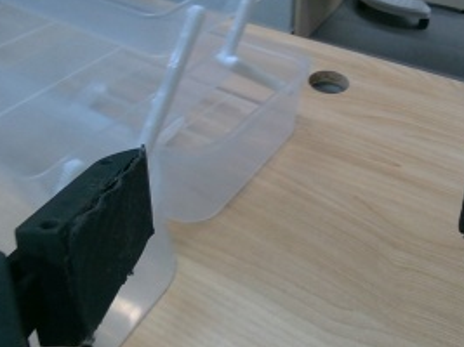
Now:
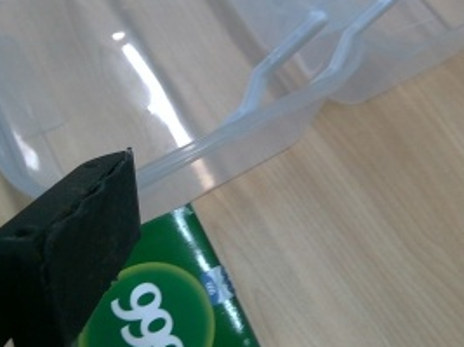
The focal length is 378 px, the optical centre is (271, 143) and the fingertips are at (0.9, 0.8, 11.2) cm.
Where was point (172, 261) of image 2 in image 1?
out of view
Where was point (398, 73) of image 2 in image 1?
[246, 165]
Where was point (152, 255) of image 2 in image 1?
out of view
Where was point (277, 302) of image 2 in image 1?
out of view
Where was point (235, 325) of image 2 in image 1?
out of view
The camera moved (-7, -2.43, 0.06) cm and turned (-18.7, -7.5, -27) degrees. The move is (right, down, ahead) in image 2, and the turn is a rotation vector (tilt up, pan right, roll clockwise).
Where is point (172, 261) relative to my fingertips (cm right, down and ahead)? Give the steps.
Match in image 1: out of view, so can't triangulate
Depth by eye ≈ 17.1 cm
Right of the camera = (x - centre x) × depth / focal length = (172 - 271) × 17.1 / 378 = -4.5 cm
Down from the camera = (y - centre y) × depth / focal length = (261 - 143) × 17.1 / 378 = 5.3 cm
Offset = (right, down, depth) - fingertips = (-4.5, 5.3, 17.1) - (0.9, 0.8, 11.2) = (-5.4, 4.5, 5.9) cm
Would the fingertips close on that exact spot? no
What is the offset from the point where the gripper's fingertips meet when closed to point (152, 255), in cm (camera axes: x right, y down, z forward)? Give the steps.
Match in image 1: out of view, so can't triangulate
Depth by eye ≈ 17.1 cm
Right of the camera = (x - centre x) × depth / focal length = (152 - 271) × 17.1 / 378 = -5.4 cm
Down from the camera = (y - centre y) × depth / focal length = (255 - 143) × 17.1 / 378 = 5.1 cm
Offset = (right, down, depth) - fingertips = (-5.4, 5.1, 17.1) - (0.9, 0.8, 11.2) = (-6.3, 4.3, 5.9) cm
Would the fingertips close on that exact spot? no
